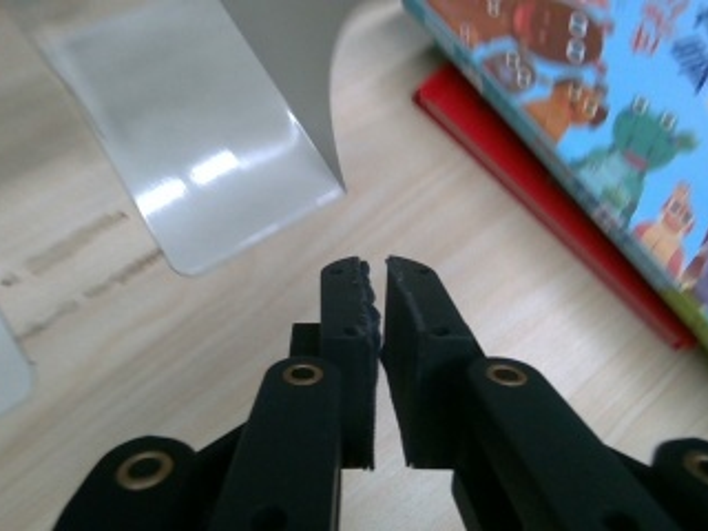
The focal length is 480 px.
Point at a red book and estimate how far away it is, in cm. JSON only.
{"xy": [538, 189], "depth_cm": 22.9}
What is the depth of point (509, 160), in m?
0.23
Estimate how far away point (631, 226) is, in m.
0.20
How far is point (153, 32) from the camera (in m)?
0.24
